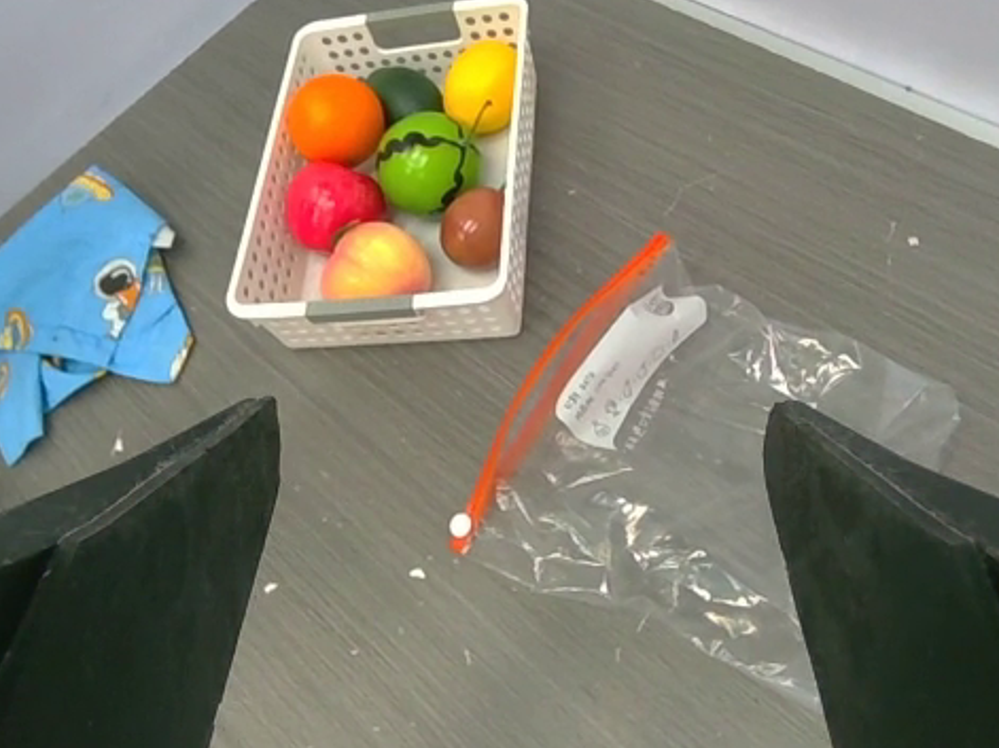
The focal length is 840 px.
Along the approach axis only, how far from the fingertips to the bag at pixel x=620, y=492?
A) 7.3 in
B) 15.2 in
A
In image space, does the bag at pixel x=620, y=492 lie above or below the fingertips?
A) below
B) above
A
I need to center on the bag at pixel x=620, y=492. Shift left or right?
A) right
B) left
A
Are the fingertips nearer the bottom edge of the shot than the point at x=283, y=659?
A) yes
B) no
B
